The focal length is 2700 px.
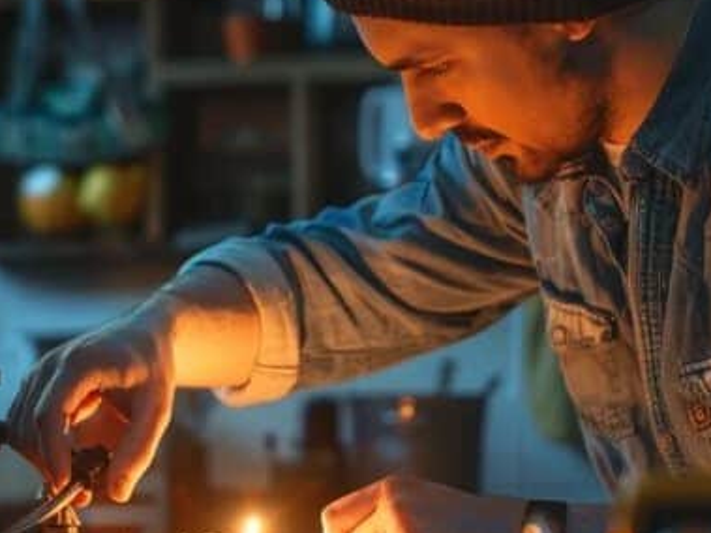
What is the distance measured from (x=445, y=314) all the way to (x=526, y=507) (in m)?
0.57

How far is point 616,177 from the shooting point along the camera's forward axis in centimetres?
241

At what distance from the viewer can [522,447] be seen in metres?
5.45

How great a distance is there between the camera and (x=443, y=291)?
2744 millimetres

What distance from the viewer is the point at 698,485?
1124mm

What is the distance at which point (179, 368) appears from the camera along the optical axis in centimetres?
255

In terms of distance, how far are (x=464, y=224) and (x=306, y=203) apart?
280 cm

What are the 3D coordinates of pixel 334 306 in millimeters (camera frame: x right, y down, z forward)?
(-21, 41, 2709)

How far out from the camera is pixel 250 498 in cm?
516

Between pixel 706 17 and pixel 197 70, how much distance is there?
10.7 feet

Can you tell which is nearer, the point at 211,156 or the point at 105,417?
the point at 105,417

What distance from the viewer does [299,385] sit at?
2.73 m

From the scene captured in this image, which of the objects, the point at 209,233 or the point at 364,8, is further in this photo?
the point at 209,233

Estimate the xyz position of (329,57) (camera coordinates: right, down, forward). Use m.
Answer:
(-0.05, -0.42, 5.46)

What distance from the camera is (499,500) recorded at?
223 cm

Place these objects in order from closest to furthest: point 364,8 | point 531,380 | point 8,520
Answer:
point 364,8 < point 8,520 < point 531,380

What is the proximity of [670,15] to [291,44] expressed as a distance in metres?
3.21

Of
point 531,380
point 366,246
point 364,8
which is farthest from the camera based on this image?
point 531,380

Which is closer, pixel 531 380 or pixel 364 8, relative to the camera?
pixel 364 8

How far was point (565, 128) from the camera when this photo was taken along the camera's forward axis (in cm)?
232

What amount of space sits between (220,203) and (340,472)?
0.83 meters

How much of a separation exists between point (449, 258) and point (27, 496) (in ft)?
3.52

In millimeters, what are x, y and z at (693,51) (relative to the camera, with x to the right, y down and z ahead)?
(288, -183, 2308)
